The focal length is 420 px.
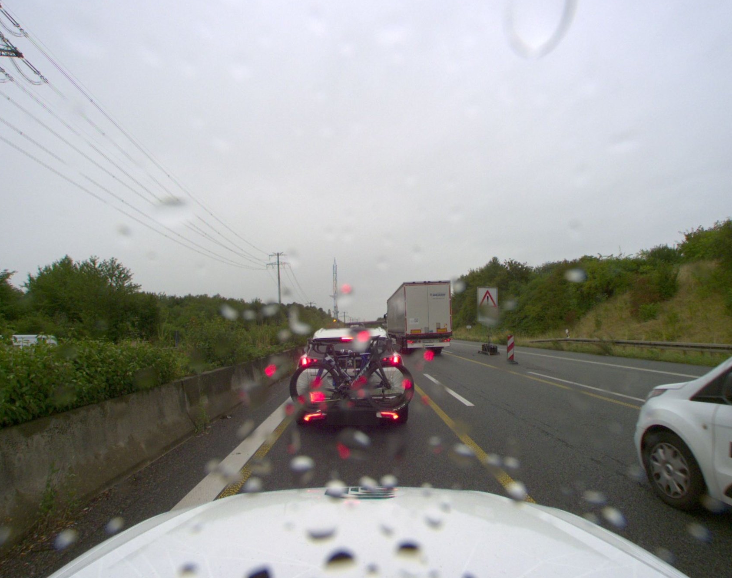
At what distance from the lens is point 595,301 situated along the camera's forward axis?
36.9 metres

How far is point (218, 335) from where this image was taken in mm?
8914

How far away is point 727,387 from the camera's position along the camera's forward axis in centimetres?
316

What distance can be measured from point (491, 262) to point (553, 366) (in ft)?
178

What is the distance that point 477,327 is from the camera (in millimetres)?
62509

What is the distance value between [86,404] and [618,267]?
41.3m

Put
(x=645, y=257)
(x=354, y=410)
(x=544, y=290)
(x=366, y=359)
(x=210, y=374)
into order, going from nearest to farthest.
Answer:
(x=354, y=410) → (x=366, y=359) → (x=210, y=374) → (x=645, y=257) → (x=544, y=290)

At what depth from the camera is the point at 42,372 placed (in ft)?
11.8

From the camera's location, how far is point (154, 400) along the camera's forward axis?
5334 mm

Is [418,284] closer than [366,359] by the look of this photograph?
No

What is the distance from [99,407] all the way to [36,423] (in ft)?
2.77

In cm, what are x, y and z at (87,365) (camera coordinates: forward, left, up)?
(424, 289, -79)

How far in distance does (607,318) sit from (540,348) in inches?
328

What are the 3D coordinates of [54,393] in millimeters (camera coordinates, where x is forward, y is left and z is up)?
(3586, 2762, -915)

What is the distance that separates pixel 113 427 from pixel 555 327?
38.3 metres

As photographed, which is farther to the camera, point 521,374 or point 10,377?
point 521,374

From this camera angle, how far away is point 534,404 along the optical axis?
8.06 meters

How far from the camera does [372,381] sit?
5957mm

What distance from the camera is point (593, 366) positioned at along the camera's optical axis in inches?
621

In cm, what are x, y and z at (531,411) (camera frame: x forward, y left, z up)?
(746, -295, -218)

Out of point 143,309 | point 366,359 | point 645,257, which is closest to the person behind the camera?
point 366,359

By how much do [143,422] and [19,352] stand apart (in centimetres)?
183

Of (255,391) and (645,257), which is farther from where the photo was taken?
(645,257)
